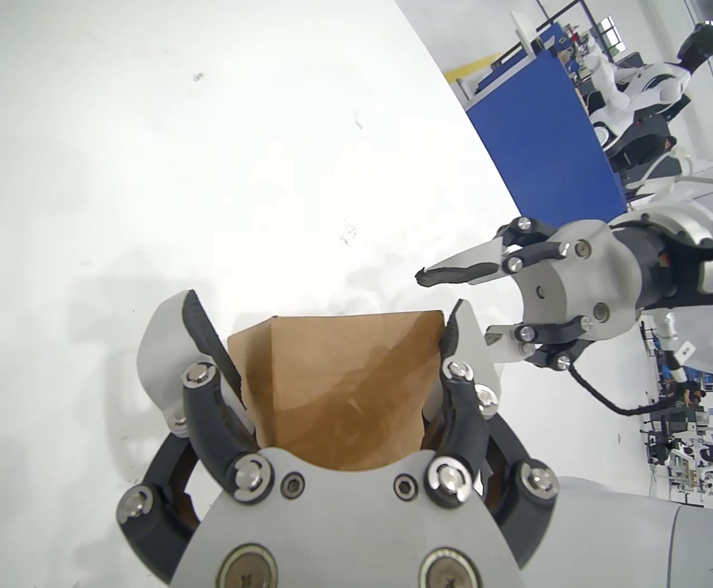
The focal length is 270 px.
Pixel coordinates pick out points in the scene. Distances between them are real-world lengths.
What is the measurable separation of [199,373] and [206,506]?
0.125 m

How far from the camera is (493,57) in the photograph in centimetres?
294.0

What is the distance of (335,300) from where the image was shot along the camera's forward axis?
0.736 feet

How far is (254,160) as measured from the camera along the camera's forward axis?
0.205 m

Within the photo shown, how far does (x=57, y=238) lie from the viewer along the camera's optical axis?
0.423 ft

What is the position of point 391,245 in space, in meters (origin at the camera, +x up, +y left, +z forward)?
(0.058, -0.047, 0.278)

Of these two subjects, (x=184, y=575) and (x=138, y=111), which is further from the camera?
(x=138, y=111)

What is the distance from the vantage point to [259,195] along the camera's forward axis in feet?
0.661

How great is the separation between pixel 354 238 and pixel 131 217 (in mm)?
167

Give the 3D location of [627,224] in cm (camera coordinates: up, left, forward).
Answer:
(5.2, -19.0, 16.7)

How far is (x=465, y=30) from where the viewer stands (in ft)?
8.526

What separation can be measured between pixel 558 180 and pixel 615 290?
100.1cm

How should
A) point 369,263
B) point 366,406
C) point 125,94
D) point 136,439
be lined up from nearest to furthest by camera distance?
point 366,406
point 136,439
point 125,94
point 369,263

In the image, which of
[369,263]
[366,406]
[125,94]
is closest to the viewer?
[366,406]

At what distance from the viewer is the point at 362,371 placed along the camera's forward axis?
10.5 centimetres

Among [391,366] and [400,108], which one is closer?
[391,366]

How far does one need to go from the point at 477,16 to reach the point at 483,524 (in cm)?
484.4

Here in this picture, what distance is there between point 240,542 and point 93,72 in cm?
25.7

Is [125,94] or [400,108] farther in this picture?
[400,108]

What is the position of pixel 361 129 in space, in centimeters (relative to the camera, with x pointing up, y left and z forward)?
(18.7, -1.5, 28.6)

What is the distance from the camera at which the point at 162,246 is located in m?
0.158

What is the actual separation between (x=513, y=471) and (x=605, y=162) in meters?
1.151

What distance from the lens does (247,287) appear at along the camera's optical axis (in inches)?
7.22
